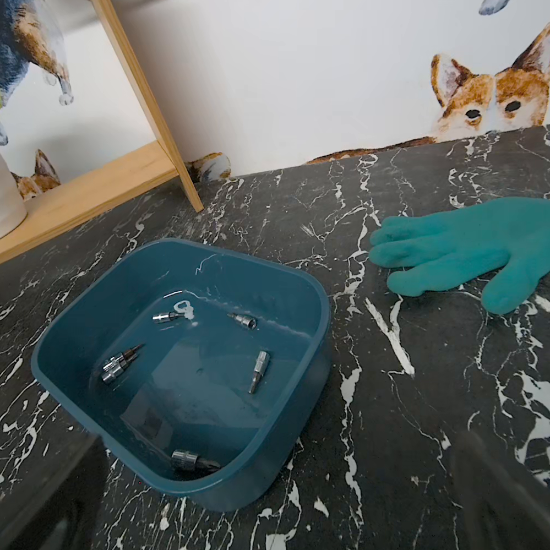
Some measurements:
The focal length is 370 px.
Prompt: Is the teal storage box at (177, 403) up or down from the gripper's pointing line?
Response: down

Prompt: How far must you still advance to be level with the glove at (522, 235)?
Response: 22.7 cm

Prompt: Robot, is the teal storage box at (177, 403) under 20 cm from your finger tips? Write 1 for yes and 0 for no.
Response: 0

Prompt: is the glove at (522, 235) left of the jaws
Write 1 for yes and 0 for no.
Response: 0

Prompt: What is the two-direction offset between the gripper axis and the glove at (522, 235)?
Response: right 20.7 cm, down 5.3 cm

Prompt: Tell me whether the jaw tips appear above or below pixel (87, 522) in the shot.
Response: above

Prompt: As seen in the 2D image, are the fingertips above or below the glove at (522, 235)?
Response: below

